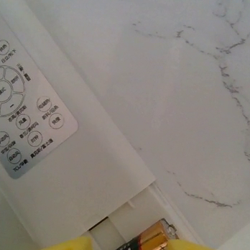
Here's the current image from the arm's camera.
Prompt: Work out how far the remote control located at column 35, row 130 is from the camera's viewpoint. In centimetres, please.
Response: Approximately 11.1 cm.

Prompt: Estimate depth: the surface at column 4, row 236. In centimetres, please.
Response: Roughly 12.8 cm.

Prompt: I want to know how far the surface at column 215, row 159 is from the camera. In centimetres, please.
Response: Around 11.3 cm.

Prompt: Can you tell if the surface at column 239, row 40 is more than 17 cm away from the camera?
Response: no

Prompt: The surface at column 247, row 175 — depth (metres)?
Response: 0.111 m from the camera.

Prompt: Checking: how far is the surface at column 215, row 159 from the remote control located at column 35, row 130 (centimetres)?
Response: Straight line: 7.3 cm.

